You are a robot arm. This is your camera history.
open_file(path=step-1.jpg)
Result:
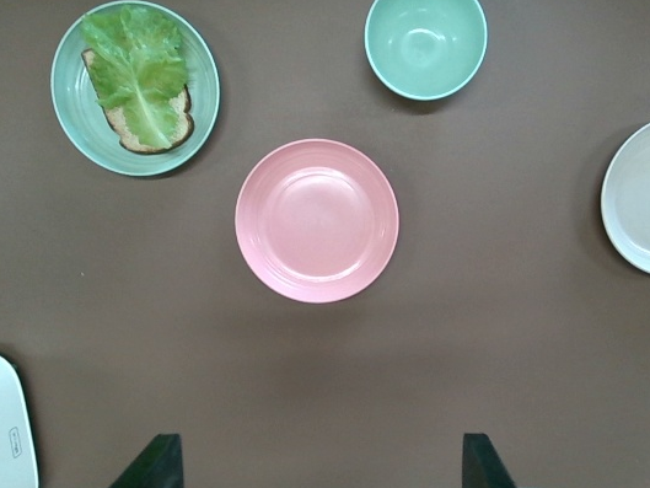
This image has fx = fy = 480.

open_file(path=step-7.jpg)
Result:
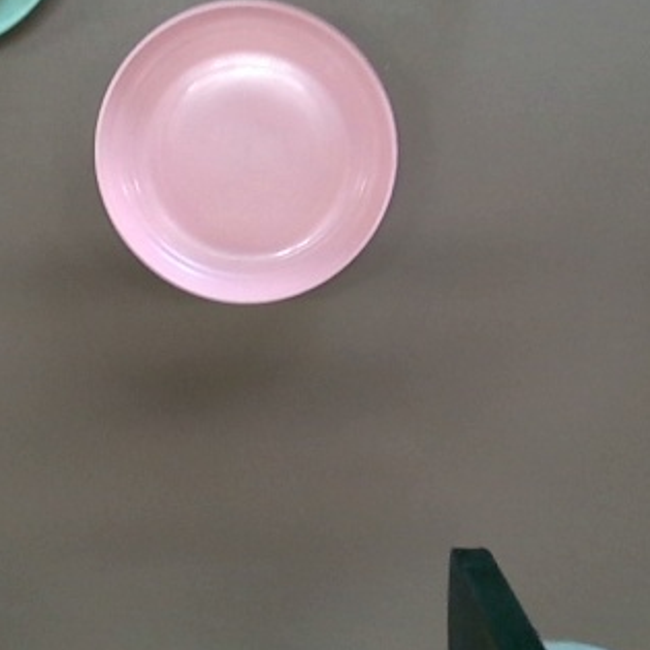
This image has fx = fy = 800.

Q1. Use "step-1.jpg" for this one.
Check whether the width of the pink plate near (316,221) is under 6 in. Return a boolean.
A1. False

